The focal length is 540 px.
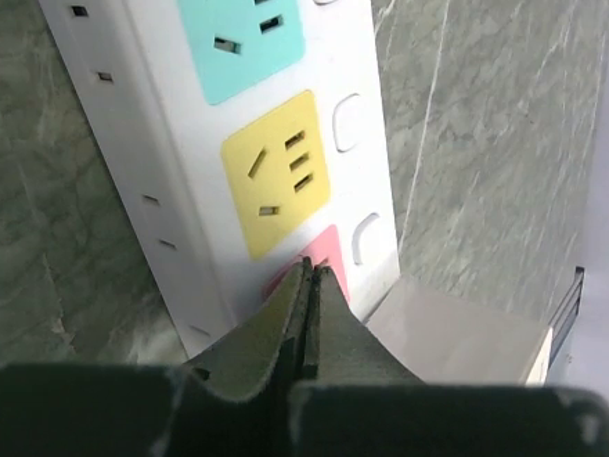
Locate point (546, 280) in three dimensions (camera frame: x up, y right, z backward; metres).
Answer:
(-0.053, 0.248, -0.544)

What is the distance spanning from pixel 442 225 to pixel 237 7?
8.45 inches

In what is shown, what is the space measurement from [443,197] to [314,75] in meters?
0.174

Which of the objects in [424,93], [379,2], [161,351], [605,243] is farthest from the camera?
[605,243]

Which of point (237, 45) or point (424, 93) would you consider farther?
point (424, 93)

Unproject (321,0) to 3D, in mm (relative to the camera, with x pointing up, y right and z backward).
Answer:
(56, 4, -130)

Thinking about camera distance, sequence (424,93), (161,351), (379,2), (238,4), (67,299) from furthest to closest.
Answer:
(424,93), (379,2), (161,351), (67,299), (238,4)

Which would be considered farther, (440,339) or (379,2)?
(379,2)

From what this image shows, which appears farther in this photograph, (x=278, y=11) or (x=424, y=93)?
(x=424, y=93)

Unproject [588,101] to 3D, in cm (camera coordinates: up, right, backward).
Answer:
(12.6, 28.3, -51.7)

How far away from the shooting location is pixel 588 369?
2.464 feet

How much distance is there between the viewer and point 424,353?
17.0 centimetres

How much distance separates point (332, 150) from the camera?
15.0 cm

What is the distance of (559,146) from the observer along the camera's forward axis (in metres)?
0.463

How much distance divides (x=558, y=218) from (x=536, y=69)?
8.22 inches

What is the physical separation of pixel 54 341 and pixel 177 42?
79 mm

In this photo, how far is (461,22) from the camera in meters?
0.261

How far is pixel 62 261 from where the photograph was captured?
131 millimetres

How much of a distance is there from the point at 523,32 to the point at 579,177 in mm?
287

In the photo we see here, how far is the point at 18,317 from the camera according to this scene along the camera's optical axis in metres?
0.126

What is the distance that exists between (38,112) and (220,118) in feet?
0.129

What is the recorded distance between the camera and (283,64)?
0.412ft

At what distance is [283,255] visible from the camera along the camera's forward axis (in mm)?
144
